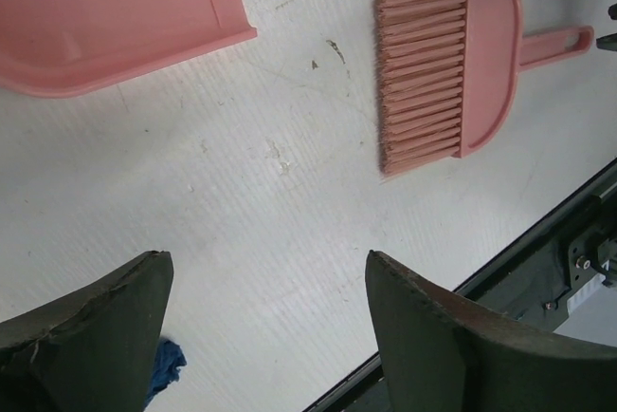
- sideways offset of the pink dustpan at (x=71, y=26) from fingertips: left by 8.6 centimetres
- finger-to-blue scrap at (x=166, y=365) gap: 13.6 centimetres
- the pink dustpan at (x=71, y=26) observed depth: 18.0 centimetres
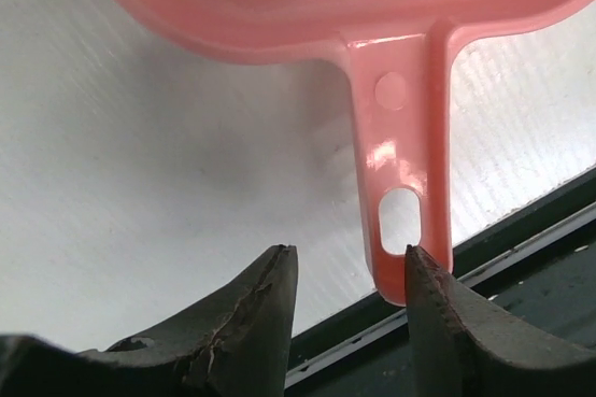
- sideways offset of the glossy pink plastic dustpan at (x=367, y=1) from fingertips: right by 0.2 centimetres
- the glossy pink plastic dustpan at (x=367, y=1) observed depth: 13.2 centimetres
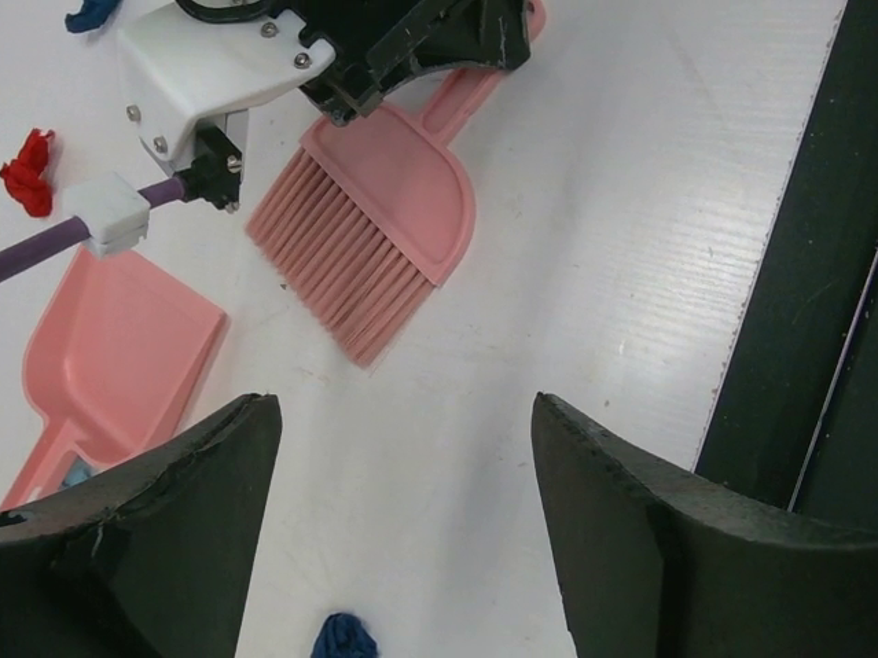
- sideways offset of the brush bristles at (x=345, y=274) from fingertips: left by 3.4 centimetres
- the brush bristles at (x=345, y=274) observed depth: 33.7 centimetres
